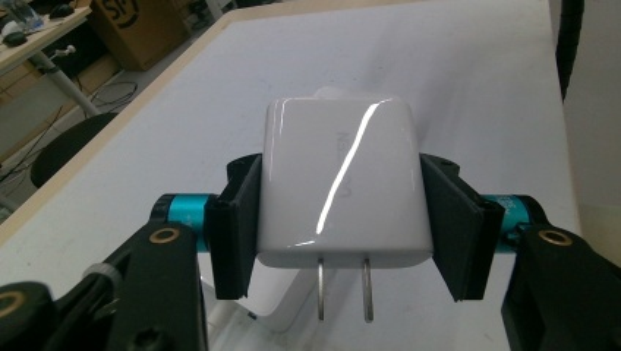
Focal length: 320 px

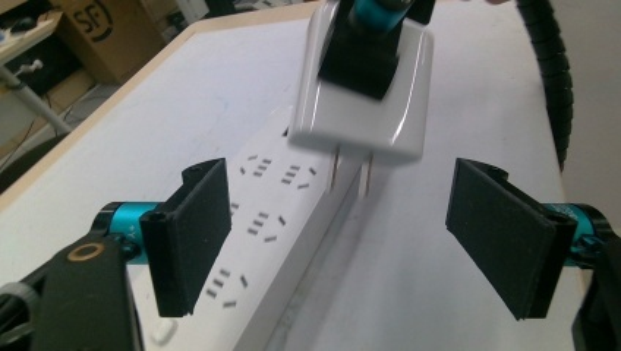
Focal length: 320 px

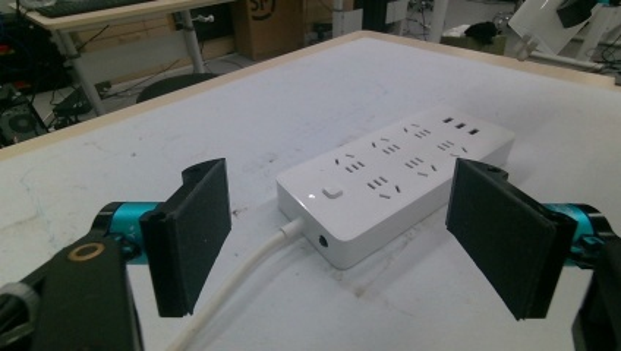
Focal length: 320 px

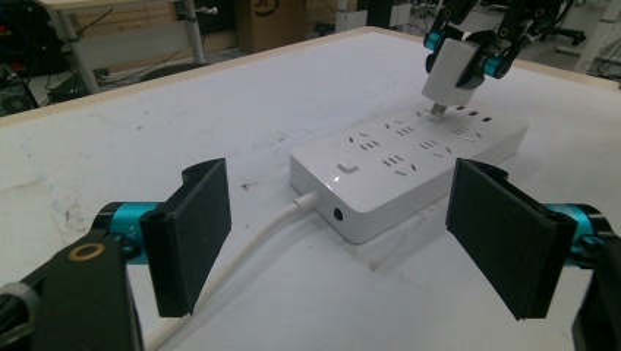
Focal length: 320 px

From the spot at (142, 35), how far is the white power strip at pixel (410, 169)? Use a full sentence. The Euclidean distance from the spot at (142, 35) to the white power strip at pixel (410, 169) measures 176.6 centimetres.
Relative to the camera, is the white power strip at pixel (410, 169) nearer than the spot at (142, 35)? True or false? True
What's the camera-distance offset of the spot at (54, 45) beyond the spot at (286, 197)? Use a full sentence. The range offset of the spot at (54, 45) beyond the spot at (286, 197) is 178.3 centimetres.
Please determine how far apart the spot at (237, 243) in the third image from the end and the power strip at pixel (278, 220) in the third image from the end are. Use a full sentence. As the crow flies, the spot at (237, 243) in the third image from the end to the power strip at pixel (278, 220) in the third image from the end is 2.9 centimetres.
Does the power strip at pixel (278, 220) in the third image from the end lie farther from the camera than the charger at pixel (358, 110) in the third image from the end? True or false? True
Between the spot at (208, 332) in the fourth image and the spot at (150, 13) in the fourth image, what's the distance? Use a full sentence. The vector from the spot at (208, 332) in the fourth image to the spot at (150, 13) in the fourth image has a length of 231.9 centimetres.
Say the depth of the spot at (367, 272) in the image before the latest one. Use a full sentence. The depth of the spot at (367, 272) in the image before the latest one is 21.3 centimetres.
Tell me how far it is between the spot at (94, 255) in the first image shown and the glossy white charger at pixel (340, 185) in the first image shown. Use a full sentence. The 3D distance between the spot at (94, 255) in the first image shown and the glossy white charger at pixel (340, 185) in the first image shown comes to 29.8 centimetres.
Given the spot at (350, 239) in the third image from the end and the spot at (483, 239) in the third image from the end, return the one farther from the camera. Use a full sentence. Ranking the spot at (350, 239) in the third image from the end and the spot at (483, 239) in the third image from the end by depth, the farther comes out as the spot at (350, 239) in the third image from the end.
